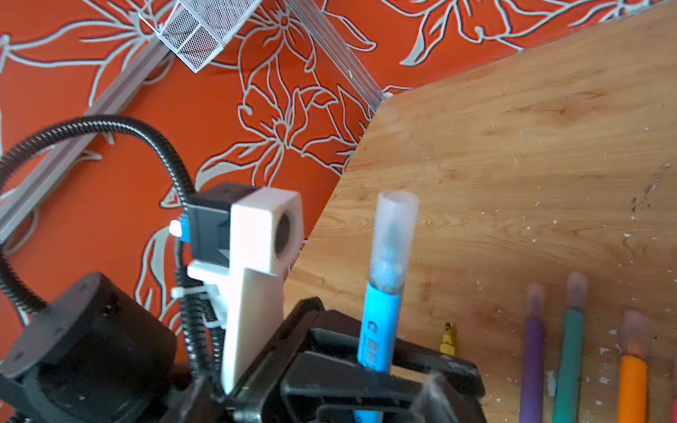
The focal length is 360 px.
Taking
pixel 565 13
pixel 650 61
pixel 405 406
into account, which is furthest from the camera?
pixel 565 13

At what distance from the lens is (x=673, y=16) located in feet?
1.480

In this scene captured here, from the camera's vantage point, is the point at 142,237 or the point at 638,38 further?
the point at 142,237

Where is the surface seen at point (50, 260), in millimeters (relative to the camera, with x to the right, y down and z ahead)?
(-432, 68, 511)

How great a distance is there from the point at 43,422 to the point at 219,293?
120 millimetres

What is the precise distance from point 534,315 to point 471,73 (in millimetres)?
469

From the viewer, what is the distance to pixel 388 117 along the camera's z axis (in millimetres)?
803

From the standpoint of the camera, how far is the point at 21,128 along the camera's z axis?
0.488 m

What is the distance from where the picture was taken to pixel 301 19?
78.3 cm

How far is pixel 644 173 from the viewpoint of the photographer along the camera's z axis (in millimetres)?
371

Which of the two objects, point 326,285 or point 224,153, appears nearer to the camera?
point 326,285

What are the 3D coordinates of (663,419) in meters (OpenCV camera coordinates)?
(0.228, 0.137, 0.272)

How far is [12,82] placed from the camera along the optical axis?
480 millimetres

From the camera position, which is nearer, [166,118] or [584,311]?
[584,311]

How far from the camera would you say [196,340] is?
0.577ft

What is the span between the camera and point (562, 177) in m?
0.430

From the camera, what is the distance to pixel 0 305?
47.7 cm

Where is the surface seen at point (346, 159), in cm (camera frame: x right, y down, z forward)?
(1.6, -12.2, 87.2)

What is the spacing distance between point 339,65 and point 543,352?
700 mm

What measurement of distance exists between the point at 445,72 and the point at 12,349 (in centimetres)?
78.1

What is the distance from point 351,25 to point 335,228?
426 millimetres

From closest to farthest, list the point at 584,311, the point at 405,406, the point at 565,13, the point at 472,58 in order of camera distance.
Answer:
the point at 405,406 < the point at 584,311 < the point at 565,13 < the point at 472,58

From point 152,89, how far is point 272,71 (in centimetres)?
25.0
